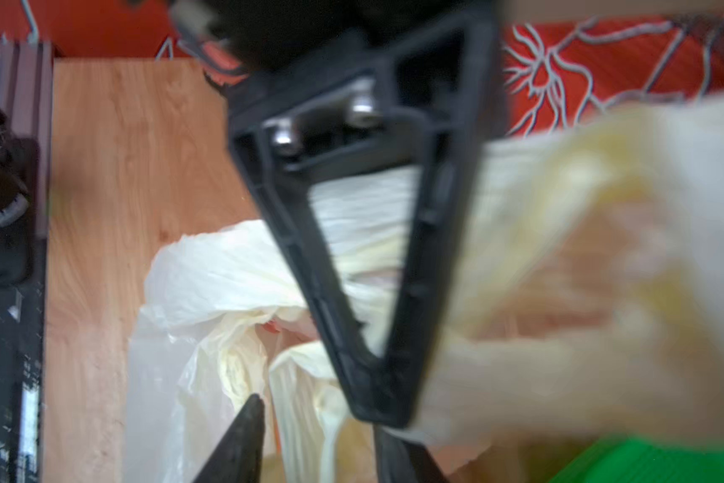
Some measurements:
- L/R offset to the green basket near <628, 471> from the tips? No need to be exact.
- Right 25 centimetres
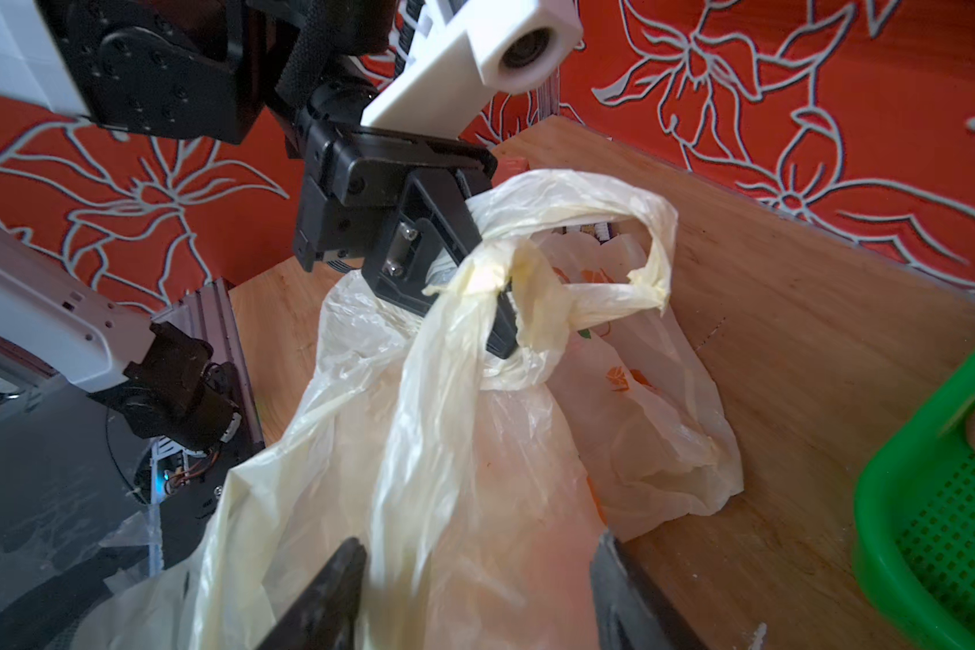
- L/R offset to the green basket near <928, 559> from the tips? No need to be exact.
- Right 33 centimetres
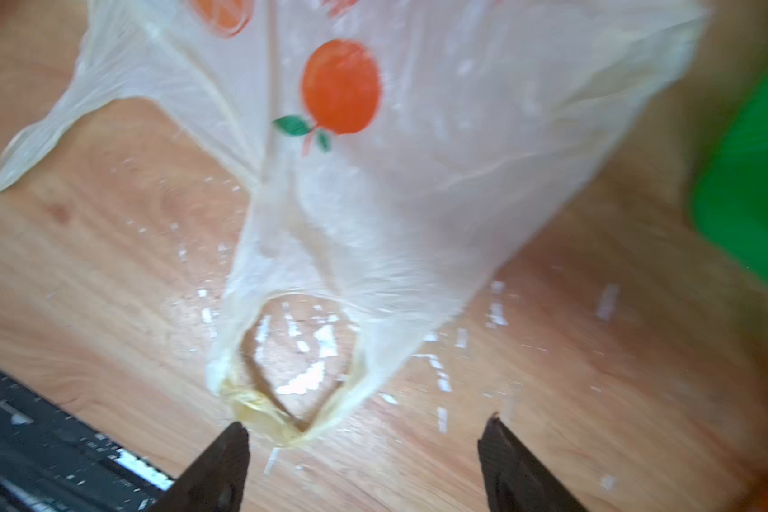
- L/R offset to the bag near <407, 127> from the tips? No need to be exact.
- Right 3 centimetres
